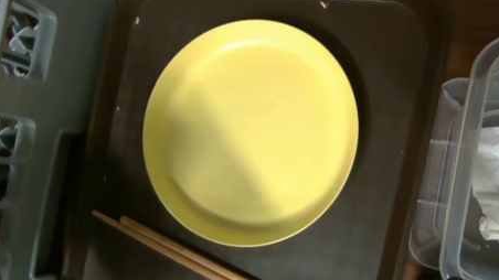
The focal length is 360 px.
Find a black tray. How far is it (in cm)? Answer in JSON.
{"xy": [378, 22], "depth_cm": 28.3}
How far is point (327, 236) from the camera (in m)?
0.29
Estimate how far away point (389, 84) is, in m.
0.28
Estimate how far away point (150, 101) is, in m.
0.32
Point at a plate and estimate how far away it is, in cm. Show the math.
Location: (251, 136)
Edges: (171, 212), (331, 52)
Apparent size = √((331 − 171)² + (212 − 52)²) = 226 px
Actual size ≈ 18.8 cm
Distance from the camera = focal length × actual size ÷ apparent size = 360 × 18.8 ÷ 226 = 29.9 cm
